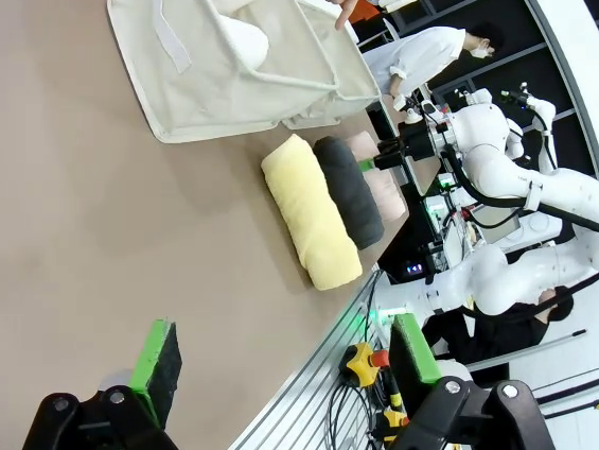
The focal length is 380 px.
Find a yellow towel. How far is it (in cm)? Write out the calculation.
Location: (295, 179)
Opposite edges: (279, 147), (341, 284)
Size in the image = √((341 − 279)² + (284 − 147)²) = 150 px
Physical size ≈ 21.0 cm
Depth = focal length × physical size ÷ size in the image = 380 × 21.0 ÷ 150 = 53.2 cm
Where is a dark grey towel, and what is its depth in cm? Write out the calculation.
Location: (349, 190)
Opposite edges: (325, 137), (373, 243)
Size in the image = √((373 − 325)² + (243 − 137)²) = 116 px
Physical size ≈ 20.9 cm
Depth = focal length × physical size ÷ size in the image = 380 × 20.9 ÷ 116 = 68.5 cm
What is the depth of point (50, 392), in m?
0.232
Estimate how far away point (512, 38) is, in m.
3.183
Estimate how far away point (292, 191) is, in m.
0.531
